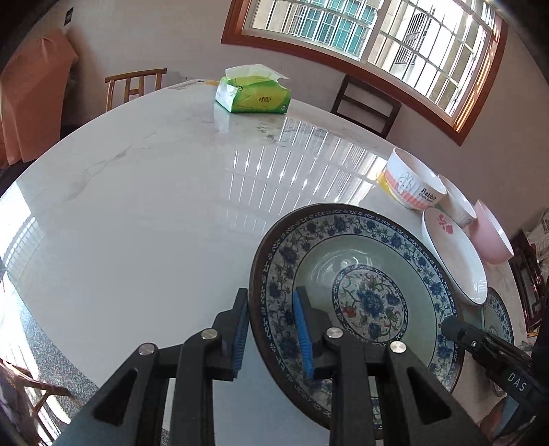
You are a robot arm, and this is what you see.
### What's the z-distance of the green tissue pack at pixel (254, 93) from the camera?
33.0 centimetres.

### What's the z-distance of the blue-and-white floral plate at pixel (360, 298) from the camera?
15.3 centimetres.

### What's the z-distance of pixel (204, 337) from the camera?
7.5 centimetres.

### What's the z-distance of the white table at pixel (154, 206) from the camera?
17.3 centimetres.

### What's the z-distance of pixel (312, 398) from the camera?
7.9 centimetres.

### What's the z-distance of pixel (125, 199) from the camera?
16.8 centimetres.

